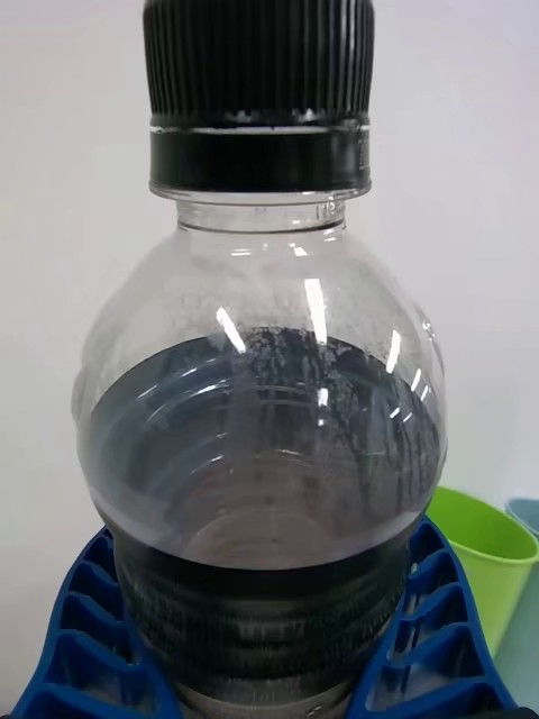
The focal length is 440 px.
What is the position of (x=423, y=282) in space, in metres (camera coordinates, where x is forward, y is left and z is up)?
(0.491, -0.174, 0.089)

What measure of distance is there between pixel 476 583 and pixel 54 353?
0.448m

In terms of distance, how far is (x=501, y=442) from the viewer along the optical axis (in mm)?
629

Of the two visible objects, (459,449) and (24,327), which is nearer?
(24,327)

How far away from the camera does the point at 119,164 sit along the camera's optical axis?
0.328m

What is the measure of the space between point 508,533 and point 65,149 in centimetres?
59.6

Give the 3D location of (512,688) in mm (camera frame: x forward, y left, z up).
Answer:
(514, -287, -383)

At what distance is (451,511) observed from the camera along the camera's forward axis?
574 mm

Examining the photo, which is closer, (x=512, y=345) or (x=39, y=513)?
(x=39, y=513)

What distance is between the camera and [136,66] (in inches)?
12.57

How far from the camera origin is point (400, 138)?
0.435 meters

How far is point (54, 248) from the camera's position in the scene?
1.054 feet

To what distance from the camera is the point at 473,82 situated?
1.488 ft

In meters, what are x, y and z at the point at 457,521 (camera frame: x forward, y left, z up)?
(0.571, -0.247, -0.208)

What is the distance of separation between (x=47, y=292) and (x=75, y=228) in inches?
2.04

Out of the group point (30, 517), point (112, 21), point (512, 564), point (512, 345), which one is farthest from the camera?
point (512, 345)

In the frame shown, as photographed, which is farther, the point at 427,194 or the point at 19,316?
the point at 427,194

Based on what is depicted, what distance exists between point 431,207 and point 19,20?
39.1 cm

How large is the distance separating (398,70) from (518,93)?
16.3cm

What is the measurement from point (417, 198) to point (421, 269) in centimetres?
7.5

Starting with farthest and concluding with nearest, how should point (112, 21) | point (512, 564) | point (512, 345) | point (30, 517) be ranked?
point (512, 345) → point (512, 564) → point (30, 517) → point (112, 21)

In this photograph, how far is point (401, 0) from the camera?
403 mm

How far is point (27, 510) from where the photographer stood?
0.358 meters
